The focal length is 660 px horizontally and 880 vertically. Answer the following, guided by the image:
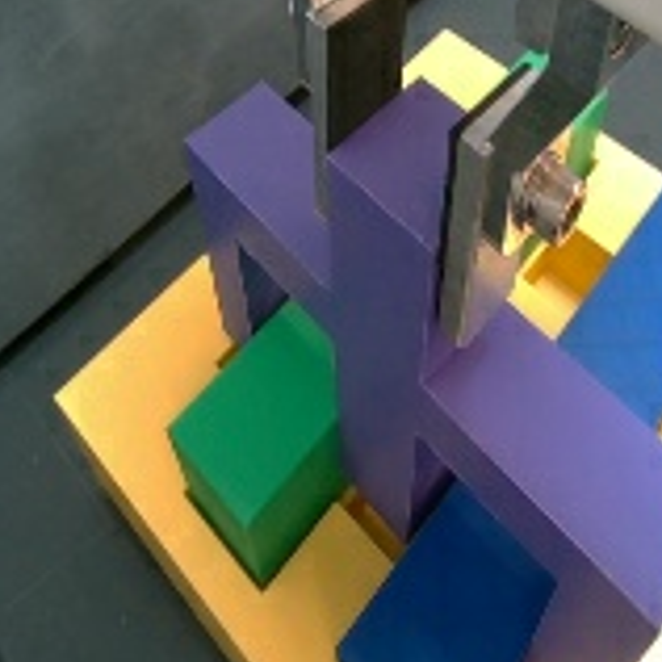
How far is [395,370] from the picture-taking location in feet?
0.523

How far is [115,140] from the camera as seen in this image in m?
0.341

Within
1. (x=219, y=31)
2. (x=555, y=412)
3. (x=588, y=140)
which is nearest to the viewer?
(x=555, y=412)

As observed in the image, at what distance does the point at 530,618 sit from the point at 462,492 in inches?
1.25

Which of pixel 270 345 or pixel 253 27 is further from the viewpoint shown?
pixel 253 27

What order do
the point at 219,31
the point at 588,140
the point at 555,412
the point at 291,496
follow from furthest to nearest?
the point at 219,31, the point at 588,140, the point at 291,496, the point at 555,412

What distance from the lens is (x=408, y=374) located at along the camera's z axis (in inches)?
6.09

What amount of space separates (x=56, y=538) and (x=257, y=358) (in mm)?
126

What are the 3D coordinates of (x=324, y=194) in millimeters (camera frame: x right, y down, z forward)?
(-1, -23, 153)

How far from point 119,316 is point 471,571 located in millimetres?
221

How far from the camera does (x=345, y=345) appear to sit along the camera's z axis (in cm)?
17.4

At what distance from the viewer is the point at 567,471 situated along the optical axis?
14.1cm

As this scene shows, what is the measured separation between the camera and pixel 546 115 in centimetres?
11.0

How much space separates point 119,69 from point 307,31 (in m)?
0.241

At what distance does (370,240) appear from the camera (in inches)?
5.57

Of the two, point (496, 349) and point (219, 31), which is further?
point (219, 31)

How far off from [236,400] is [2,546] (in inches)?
5.49

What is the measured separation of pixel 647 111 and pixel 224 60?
0.819 feet

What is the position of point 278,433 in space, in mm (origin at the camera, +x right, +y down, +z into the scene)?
(-15, 23, 198)

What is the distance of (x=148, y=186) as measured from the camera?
0.351 meters

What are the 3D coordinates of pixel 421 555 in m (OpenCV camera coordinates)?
(0.024, 0.045, 0.174)

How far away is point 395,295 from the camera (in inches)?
5.65

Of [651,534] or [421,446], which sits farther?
[421,446]
